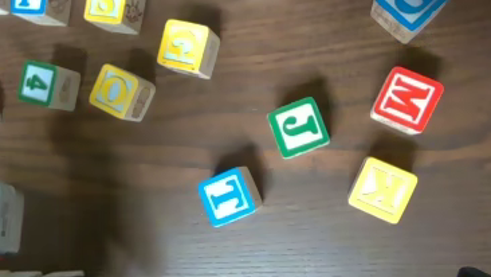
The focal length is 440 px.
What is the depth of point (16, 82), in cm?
35.4
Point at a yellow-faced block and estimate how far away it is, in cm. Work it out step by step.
Position in the image: (383, 190)
Edge pixels: (357, 179), (409, 202)
Apparent size = sqrt((409 - 357)^2 + (202 - 179)^2) = 57 px
Actual size ≈ 3.1 cm
Depth = focal length * actual size / apparent size = 440 * 3.1 / 57 = 23.9 cm
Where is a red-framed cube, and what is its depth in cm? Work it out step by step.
Position in the image: (403, 109)
Edge pixels: (394, 127), (420, 74)
Apparent size = sqrt((420 - 394)^2 + (127 - 74)^2) = 59 px
Actual size ≈ 3.3 cm
Depth = focal length * actual size / apparent size = 440 * 3.3 / 59 = 24.6 cm
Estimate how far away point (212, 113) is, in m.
0.309
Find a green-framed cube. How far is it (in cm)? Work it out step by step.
Position in the image: (298, 128)
Edge pixels: (275, 137), (323, 118)
Apparent size = sqrt((323 - 275)^2 + (137 - 118)^2) = 52 px
Actual size ≈ 3.0 cm
Depth = focal length * actual size / apparent size = 440 * 3.0 / 52 = 25.4 cm
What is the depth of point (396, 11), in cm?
24.6
